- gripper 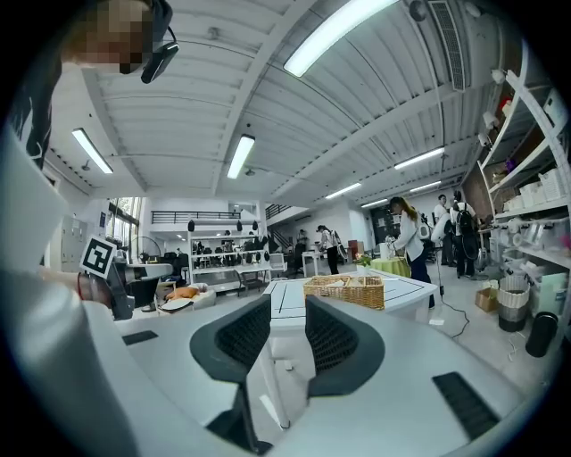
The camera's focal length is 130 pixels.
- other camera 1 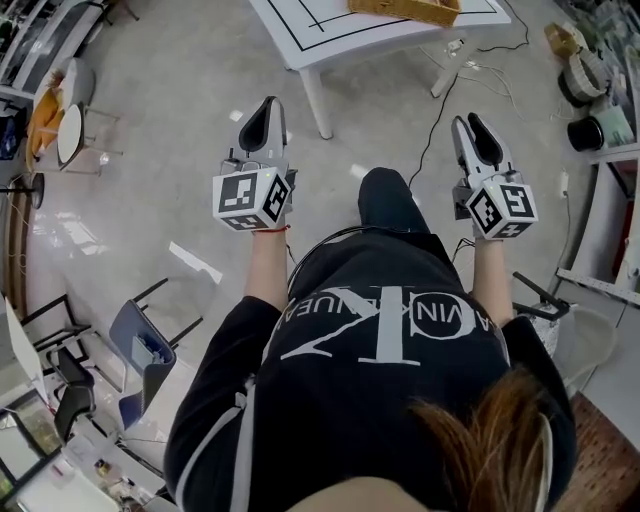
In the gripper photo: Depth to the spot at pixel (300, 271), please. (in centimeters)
476
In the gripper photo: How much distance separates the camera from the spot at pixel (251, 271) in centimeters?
253
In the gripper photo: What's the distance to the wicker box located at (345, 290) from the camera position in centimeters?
44
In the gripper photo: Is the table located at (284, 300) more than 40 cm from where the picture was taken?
yep
